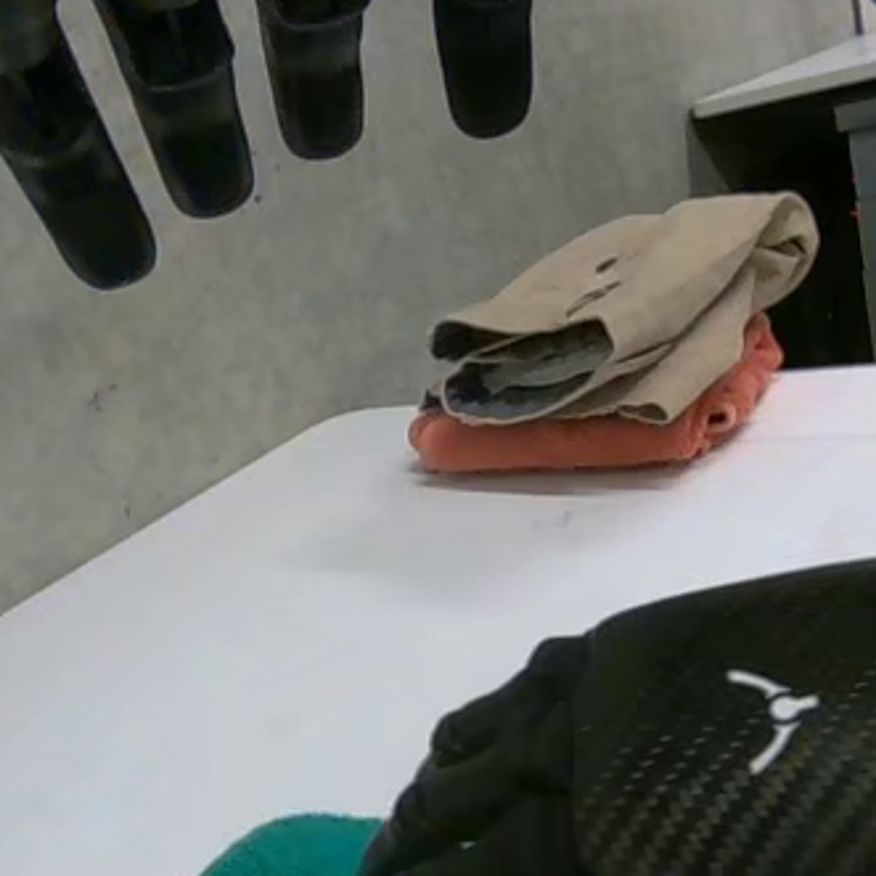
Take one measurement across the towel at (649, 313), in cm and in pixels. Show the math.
Physical size ≈ 26.2 cm
Edges: (472, 420), (811, 217)
Size in the image = √((811 - 472)² + (420 - 217)²) = 395 px
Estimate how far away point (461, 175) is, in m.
1.182
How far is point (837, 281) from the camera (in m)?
1.906
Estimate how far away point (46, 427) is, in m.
0.758
